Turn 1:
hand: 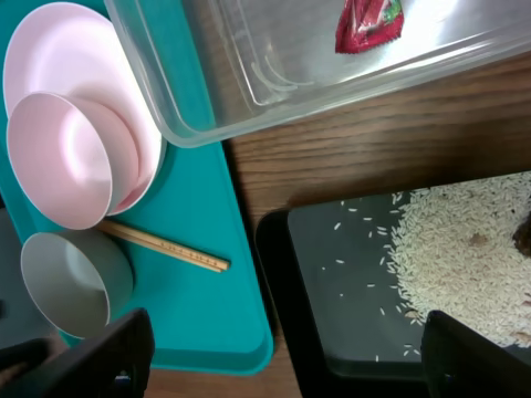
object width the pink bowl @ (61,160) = 12.0 cm
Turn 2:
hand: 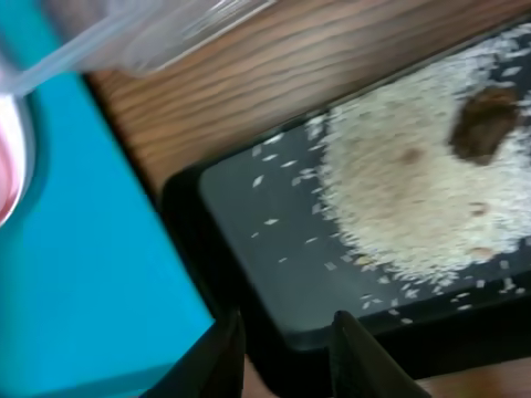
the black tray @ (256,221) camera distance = 25.2 cm
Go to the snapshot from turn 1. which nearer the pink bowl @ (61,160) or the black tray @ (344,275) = the black tray
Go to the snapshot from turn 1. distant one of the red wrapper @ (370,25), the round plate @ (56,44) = the round plate
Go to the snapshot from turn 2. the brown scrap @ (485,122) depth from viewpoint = 19.2 cm
